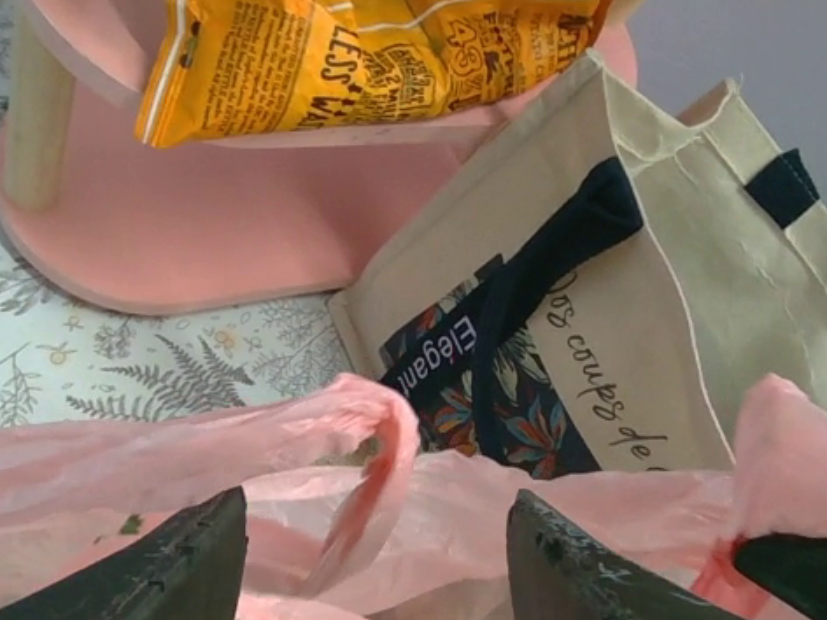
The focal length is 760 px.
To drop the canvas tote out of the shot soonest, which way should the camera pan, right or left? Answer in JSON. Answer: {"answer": "left"}
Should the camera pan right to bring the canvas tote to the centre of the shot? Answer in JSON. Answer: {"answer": "yes"}
